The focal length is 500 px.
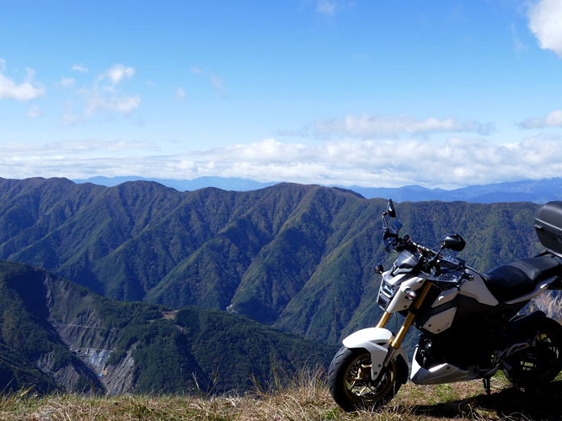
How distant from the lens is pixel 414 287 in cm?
466

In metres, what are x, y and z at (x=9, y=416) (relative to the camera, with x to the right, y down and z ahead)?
(-2.52, 1.92, 4.79)

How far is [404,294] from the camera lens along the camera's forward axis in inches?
183

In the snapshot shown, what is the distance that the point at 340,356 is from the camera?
4.65 metres

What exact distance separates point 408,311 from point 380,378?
71 centimetres

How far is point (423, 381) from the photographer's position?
4.80 meters

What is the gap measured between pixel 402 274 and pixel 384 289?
0.24 metres

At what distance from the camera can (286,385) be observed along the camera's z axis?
19.1 feet

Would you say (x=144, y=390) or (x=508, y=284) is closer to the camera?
(x=508, y=284)

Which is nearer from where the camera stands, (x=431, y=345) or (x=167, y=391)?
(x=431, y=345)

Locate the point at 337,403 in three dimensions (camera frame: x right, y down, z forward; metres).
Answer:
(0.55, 1.87, 4.83)

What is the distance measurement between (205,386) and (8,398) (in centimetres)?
200

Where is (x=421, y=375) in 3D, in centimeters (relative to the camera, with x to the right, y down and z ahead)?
(138, 160, 482)

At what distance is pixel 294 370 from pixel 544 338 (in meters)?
2.93

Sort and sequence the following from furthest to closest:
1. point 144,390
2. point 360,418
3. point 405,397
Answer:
point 144,390, point 405,397, point 360,418

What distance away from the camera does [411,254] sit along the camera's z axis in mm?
4833

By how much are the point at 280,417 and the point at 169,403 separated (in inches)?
51.6

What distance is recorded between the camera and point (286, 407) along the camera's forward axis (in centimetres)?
486

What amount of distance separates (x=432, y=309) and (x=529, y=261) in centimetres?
179

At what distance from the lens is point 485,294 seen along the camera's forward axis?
196 inches

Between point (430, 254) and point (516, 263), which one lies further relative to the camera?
point (516, 263)

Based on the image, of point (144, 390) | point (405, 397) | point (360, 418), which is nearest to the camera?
point (360, 418)

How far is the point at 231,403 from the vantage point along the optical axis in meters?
5.29
